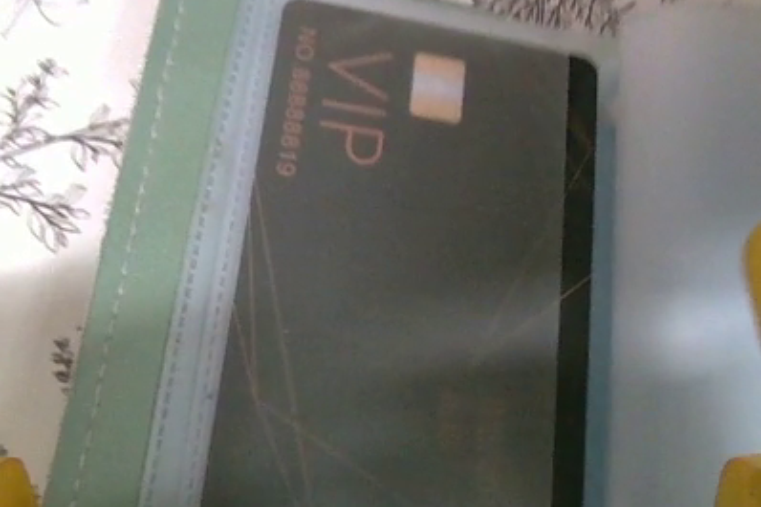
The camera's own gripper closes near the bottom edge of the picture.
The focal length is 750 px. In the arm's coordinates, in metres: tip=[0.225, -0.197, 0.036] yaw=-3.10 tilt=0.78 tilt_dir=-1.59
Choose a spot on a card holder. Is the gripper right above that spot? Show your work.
Card holder: at (134, 328)
Spot straight below the gripper: (398, 484)
Gap right in the picture ~ -0.037 m
Gap up in the picture ~ 0.021 m
Picture right, in the arm's axes = (cos(yaw), sin(yaw)) = (cos(-3.10), sin(-3.10)) = (-0.999, -0.042)
Picture up, in the arm's axes = (-sin(yaw), cos(yaw)) = (0.042, -0.999)
Move = gap right * picture right + gap up * picture up = -0.037 * (-0.999, -0.042) + 0.021 * (0.042, -0.999) = (0.038, -0.019) m
Target = tip + move = (0.225, -0.197) + (0.038, -0.019) = (0.263, -0.216) m
Length of the move = sqrt(0.038**2 + (-0.019)**2) = 0.042 m
Lined up (within 0.02 m)? 0.042 >= 0.02, so no
